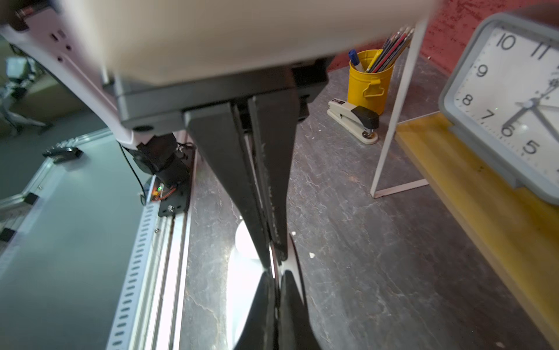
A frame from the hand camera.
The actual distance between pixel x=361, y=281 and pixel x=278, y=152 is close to 30.2 centimeters.
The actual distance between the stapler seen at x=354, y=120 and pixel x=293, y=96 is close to 41.9 centimeters.
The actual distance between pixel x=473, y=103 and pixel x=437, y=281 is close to 23.0 centimeters.
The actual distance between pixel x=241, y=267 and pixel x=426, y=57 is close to 77.1 centimeters.
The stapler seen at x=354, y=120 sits 45.4 centimeters from the camera.
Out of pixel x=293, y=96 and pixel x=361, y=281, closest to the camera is pixel x=293, y=96.
